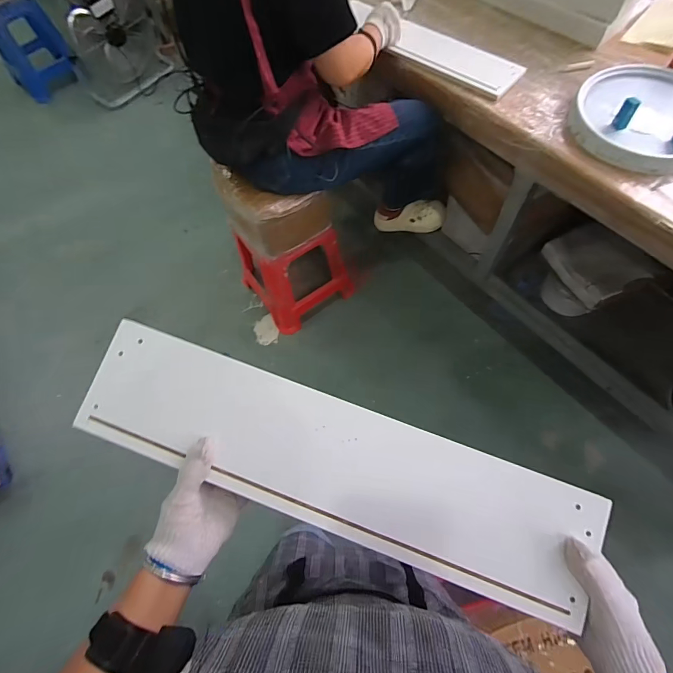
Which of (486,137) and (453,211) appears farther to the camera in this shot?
(453,211)

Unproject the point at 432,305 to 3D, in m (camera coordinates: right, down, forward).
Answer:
(0.407, -0.130, 1.615)

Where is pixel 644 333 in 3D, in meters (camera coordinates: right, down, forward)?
(1.315, -0.011, 1.633)

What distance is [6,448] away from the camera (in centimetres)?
147.4

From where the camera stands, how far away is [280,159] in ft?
3.14

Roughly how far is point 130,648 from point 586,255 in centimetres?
180.1

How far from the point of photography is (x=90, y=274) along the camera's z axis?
170.7cm

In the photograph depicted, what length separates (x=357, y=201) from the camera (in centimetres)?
158.5

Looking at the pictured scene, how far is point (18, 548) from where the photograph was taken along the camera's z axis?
4.958 feet

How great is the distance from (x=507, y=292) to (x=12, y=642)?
2.34m

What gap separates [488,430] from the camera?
150.5 centimetres

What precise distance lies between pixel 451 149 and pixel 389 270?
53.4 centimetres

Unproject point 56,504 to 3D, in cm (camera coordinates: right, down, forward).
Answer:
(-115.0, 69.0, 157.2)

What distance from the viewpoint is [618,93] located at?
0.90 meters

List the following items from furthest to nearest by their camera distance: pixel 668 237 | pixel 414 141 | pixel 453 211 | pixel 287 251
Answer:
1. pixel 453 211
2. pixel 287 251
3. pixel 414 141
4. pixel 668 237

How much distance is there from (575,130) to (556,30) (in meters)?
0.46

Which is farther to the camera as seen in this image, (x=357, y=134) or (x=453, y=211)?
(x=453, y=211)

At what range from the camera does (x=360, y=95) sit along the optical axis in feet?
4.92

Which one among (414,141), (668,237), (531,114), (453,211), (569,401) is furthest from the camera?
(453,211)

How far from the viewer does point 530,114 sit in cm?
90.9

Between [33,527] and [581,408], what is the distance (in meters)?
2.16

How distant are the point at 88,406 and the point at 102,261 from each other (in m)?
1.58

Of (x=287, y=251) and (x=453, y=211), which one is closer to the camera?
(x=287, y=251)
